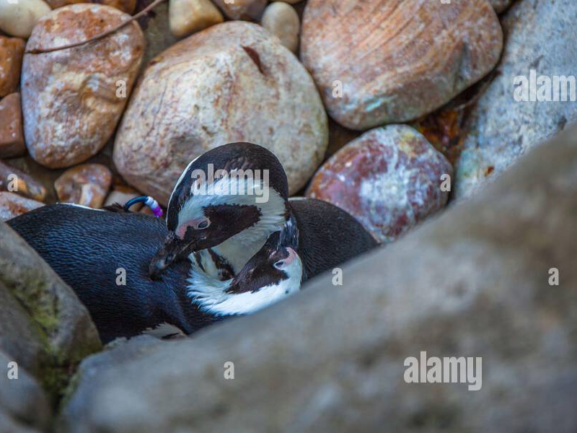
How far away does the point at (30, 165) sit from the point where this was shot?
Close to 1.72 m.
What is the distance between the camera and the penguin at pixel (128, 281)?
The depth is 1.44 m.
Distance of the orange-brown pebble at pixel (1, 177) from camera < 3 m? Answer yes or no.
Yes.
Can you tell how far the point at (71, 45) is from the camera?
The camera is 1.68 m from the point at (71, 45).
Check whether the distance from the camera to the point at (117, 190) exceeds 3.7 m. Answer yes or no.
No.
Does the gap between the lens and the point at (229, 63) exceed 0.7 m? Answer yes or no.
Yes.
